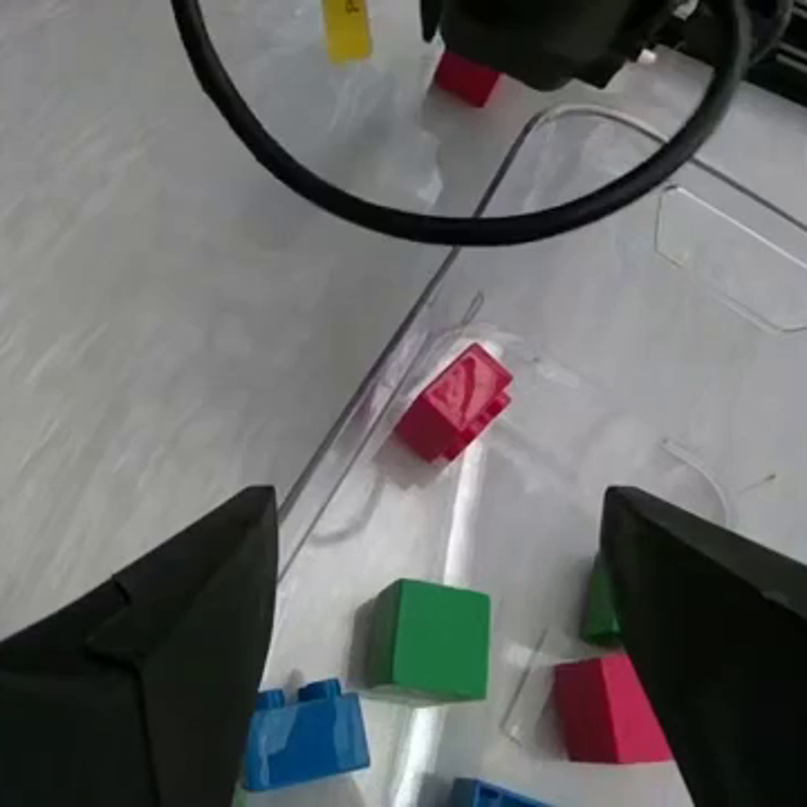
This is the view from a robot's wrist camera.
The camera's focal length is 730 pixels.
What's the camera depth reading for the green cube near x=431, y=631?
22.0 centimeters
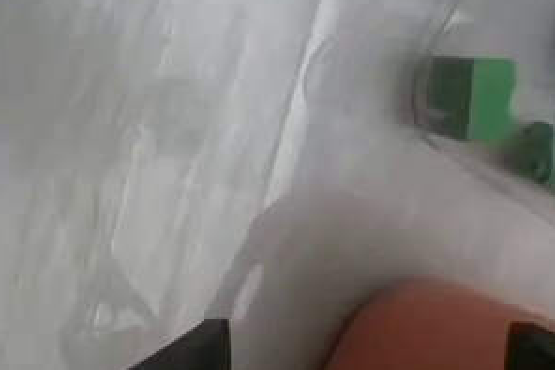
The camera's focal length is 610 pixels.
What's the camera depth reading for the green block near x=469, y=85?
24.4 centimeters
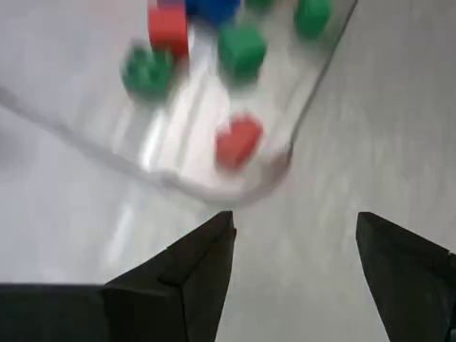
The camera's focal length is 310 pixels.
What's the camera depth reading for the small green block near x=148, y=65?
24.3 centimeters
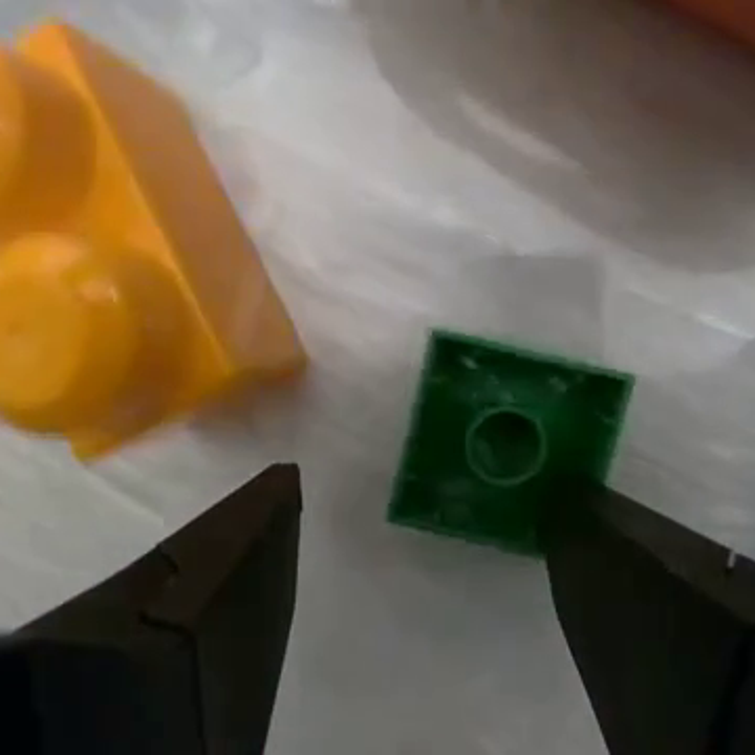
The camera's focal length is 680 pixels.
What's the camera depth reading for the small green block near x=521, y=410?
11.0 centimeters
